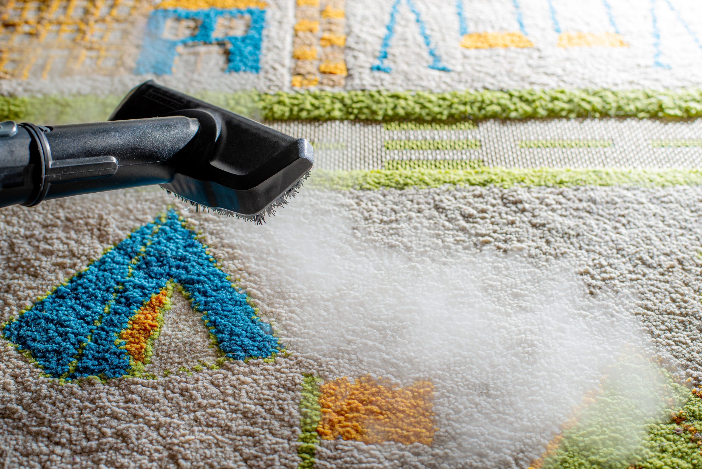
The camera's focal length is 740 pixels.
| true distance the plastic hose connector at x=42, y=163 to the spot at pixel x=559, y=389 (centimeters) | 35.8 |
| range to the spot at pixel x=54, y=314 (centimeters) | 54.7 |
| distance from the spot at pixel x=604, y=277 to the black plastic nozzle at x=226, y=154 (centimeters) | 31.7 |
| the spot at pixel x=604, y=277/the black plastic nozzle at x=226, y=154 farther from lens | spot at pixel x=604, y=277 |
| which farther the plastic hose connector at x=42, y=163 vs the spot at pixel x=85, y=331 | spot at pixel x=85, y=331 |
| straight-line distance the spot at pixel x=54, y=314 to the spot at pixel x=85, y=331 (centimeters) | 3.1 |
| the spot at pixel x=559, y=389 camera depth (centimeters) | 50.8 |
